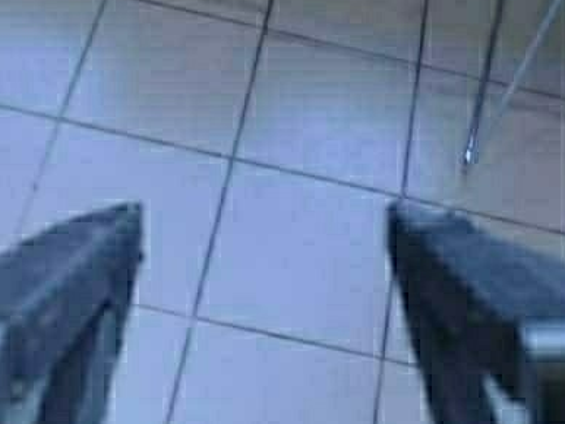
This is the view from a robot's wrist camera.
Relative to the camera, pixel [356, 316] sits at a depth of 1.40 m.
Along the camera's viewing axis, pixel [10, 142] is 1.47 m out.
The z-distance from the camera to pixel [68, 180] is 1.45 m.
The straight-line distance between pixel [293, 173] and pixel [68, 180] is 0.35 m.
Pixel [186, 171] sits 1.50 m from the camera.
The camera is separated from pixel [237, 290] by 1.41 m.
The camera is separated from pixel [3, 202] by 1.42 m.
